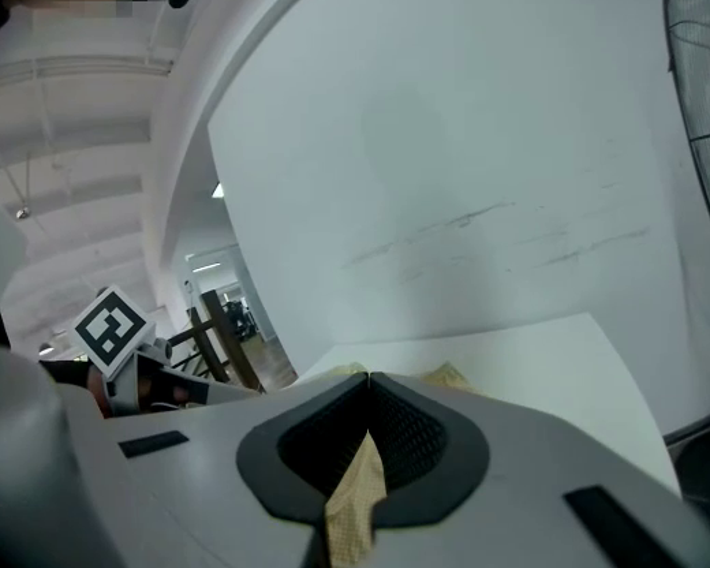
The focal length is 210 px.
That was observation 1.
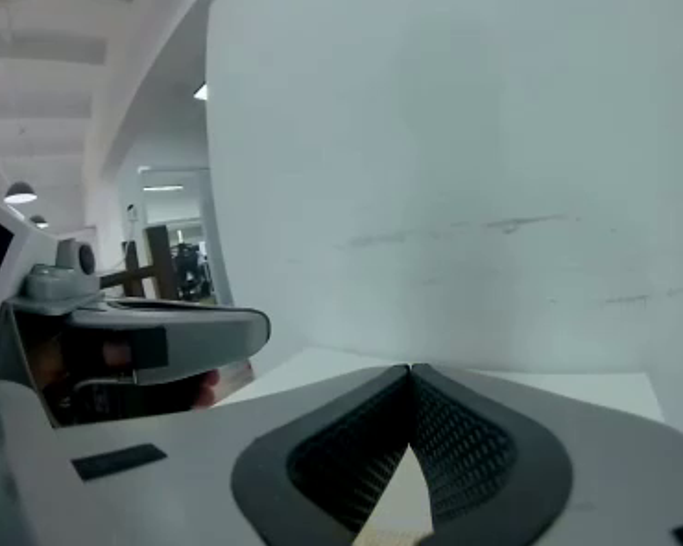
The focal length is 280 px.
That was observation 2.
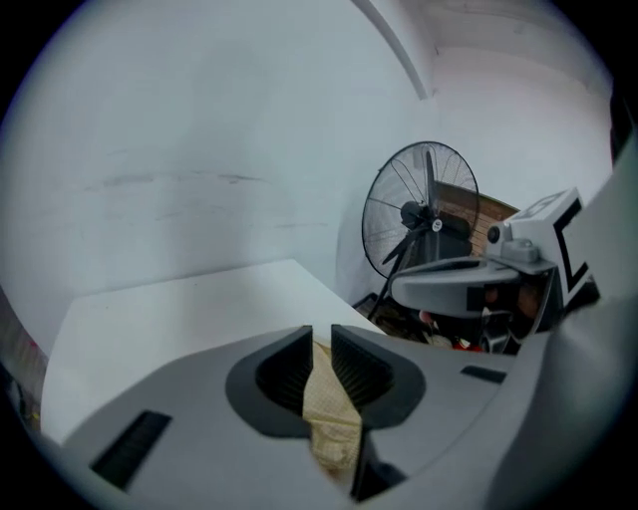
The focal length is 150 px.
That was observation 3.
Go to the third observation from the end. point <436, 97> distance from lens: 34.7 centimeters
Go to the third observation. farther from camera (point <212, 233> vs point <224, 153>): point <212, 233>
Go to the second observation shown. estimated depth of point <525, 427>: 5.7 centimeters
